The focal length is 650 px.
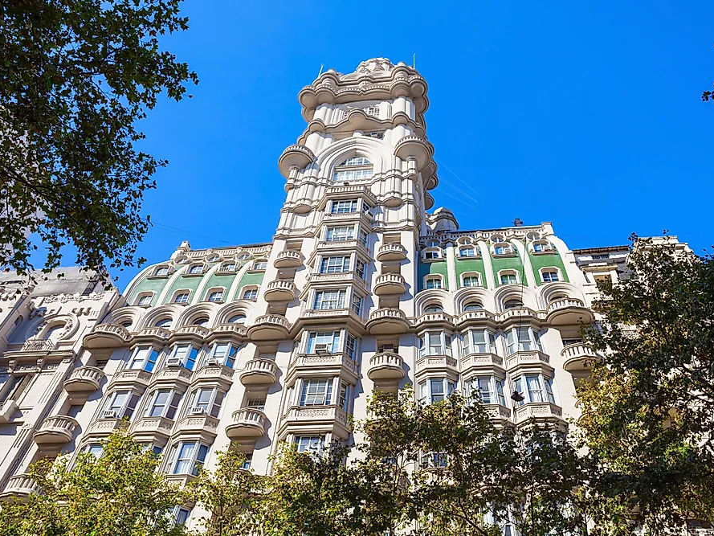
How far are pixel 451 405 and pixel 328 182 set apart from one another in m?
37.7

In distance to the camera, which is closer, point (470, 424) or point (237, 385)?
point (470, 424)

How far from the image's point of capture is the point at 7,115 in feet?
56.1

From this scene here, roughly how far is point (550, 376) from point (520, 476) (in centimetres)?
1719

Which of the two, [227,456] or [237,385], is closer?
[227,456]

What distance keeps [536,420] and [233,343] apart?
19.4 meters

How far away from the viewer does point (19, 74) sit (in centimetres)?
1644

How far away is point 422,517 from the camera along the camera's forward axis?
72.3 ft

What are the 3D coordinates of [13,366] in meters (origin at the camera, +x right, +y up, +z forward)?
(-22.36, -6.43, 42.77)

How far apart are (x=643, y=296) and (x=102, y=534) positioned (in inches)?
762

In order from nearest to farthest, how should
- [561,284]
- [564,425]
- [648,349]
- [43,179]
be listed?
1. [43,179]
2. [648,349]
3. [564,425]
4. [561,284]

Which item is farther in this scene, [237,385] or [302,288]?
[302,288]

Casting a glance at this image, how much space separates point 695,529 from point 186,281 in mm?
37202

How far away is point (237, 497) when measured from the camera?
2250 centimetres

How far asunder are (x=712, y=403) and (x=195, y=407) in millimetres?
26666

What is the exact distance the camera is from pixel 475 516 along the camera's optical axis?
21.6m

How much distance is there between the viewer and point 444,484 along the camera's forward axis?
20.9 m

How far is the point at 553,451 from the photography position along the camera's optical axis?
19.9m

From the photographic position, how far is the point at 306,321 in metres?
40.3

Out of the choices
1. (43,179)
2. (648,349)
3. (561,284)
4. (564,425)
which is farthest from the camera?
(561,284)

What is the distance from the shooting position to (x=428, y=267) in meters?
48.3

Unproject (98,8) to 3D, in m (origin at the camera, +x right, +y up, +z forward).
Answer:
(-7.08, 7.11, 17.94)

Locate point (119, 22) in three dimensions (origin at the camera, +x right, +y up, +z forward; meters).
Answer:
(-6.60, 6.83, 18.19)
